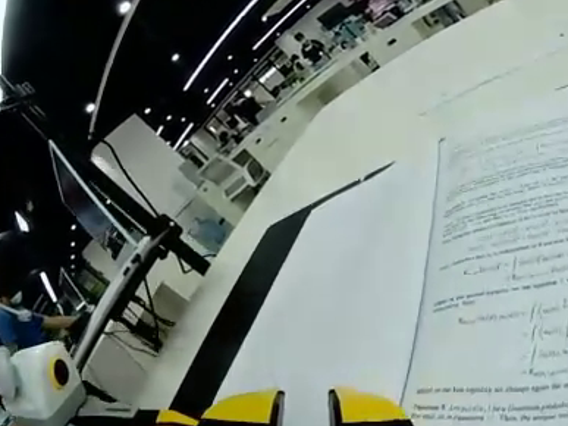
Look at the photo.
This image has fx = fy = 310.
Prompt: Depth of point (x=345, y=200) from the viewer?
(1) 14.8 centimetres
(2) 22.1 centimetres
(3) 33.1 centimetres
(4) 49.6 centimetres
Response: (3) 33.1 centimetres

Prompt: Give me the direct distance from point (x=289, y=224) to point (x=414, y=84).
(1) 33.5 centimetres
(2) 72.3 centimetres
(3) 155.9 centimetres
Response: (1) 33.5 centimetres

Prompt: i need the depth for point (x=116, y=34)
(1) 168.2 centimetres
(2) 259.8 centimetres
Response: (2) 259.8 centimetres

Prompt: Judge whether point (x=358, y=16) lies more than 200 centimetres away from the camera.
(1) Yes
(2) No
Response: (1) Yes

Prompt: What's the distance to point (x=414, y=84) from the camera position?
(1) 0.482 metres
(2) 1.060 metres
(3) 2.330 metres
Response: (1) 0.482 metres

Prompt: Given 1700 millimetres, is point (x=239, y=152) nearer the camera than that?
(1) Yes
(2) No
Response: (2) No

